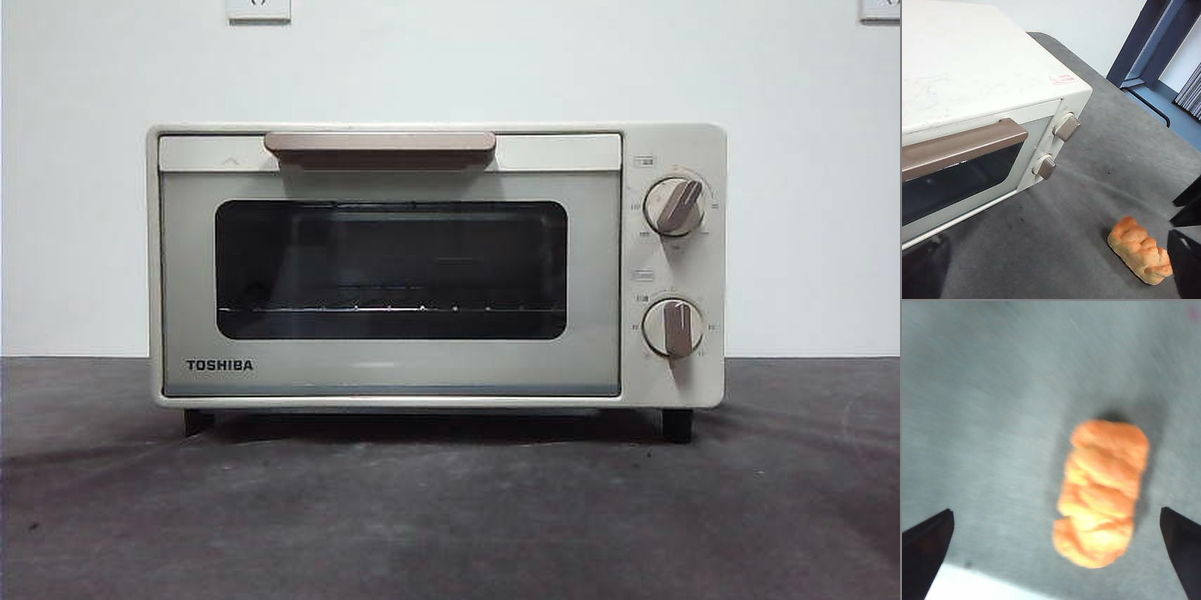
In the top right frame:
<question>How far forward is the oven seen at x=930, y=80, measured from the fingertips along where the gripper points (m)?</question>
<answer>About 0.182 m</answer>
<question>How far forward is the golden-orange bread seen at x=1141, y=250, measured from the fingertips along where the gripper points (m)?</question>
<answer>About 0.295 m</answer>
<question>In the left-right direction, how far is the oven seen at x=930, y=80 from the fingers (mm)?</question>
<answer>110 mm to the left</answer>
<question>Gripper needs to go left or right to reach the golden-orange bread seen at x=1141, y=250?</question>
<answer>Right</answer>
